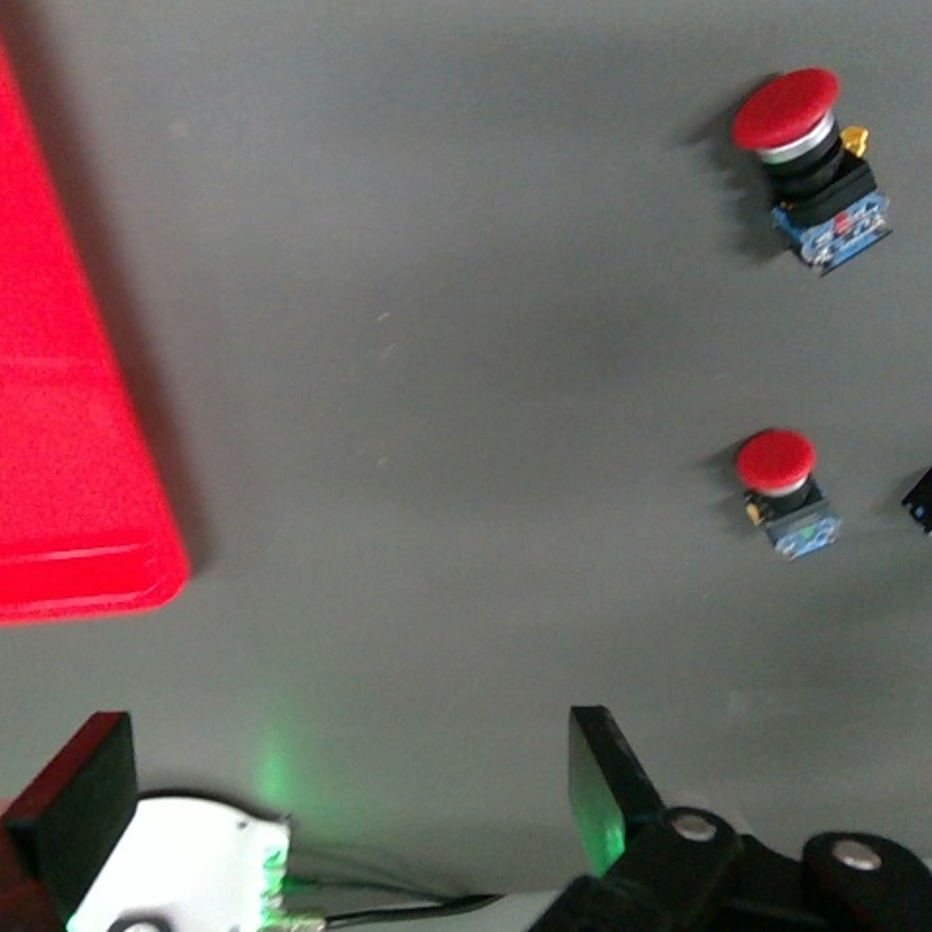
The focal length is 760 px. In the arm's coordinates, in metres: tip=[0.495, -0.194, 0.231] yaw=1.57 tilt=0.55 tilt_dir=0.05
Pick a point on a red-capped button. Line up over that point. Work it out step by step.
Red-capped button: pixel (787, 107)
Where the gripper would land: (357, 307)
Error right in the image ~ 0.172 m
Error up in the image ~ 0.086 m
Image right, in the arm's axes = (cos(yaw), sin(yaw)) = (cos(1.57), sin(1.57)) = (0.001, 1.000)
Image up, in the arm's axes = (-sin(yaw), cos(yaw)) = (-1.000, 0.001)
Move = error right * image right + error up * image up = 0.172 * (0.001, 1.000) + 0.086 * (-1.000, 0.001) = (-0.086, 0.172) m
Target = tip + move = (0.495, -0.194) + (-0.086, 0.172) = (0.409, -0.022) m
Length of the move = sqrt((-0.086)**2 + 0.172**2) = 0.192 m
Already lined up (within 0.02 m)? 0.192 >= 0.02, so no
